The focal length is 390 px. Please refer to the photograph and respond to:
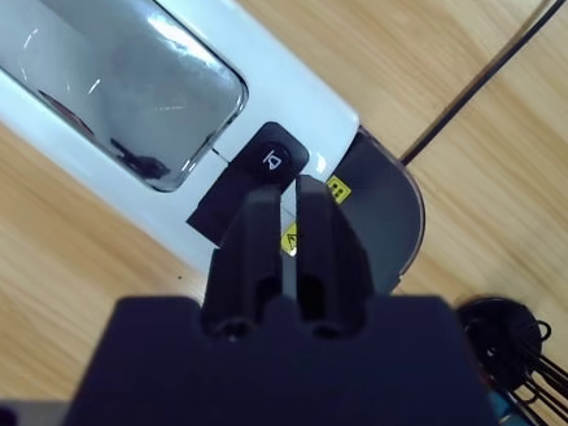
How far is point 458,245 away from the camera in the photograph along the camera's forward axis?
1.245ft

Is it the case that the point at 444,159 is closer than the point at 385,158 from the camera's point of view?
No

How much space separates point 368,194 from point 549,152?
0.281 m

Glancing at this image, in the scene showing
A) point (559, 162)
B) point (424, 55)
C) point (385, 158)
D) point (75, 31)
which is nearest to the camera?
point (75, 31)

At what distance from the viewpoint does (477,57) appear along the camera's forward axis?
35.0cm

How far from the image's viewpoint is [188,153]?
0.135 metres

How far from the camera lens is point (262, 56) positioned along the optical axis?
135 mm

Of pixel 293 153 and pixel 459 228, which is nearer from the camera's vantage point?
pixel 293 153

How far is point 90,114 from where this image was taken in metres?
0.132

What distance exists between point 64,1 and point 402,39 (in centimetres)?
29.4

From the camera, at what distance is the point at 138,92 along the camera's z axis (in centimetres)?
13.2

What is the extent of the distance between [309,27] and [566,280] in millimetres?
357

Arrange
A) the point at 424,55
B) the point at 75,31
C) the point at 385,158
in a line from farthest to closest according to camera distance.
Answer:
1. the point at 424,55
2. the point at 385,158
3. the point at 75,31

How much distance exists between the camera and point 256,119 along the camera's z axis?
135 millimetres

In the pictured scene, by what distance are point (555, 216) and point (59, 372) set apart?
50.8 cm

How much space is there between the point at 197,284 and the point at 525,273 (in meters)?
0.326

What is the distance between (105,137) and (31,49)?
37mm

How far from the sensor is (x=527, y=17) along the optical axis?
0.347 metres

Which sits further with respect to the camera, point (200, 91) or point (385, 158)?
point (385, 158)

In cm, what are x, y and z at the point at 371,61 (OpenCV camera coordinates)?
(7.9, -13.6, 34.5)

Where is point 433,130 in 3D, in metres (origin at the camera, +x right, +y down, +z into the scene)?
(0.138, -0.077, 0.356)

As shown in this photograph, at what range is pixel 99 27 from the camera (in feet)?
0.420

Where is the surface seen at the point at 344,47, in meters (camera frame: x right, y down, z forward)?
(0.054, -0.148, 0.341)
